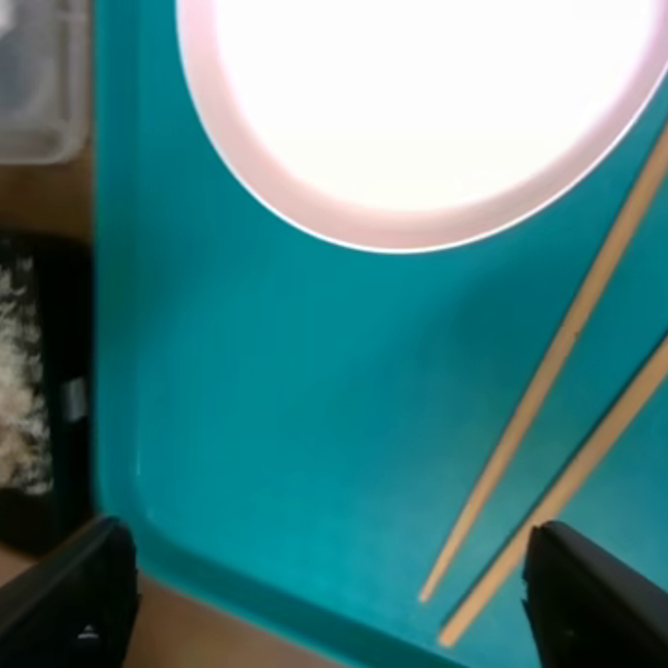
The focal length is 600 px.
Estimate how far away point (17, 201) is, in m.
0.341
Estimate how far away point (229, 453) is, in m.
0.308
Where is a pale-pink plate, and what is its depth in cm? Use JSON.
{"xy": [429, 112], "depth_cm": 22.6}
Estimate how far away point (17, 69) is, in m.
0.310
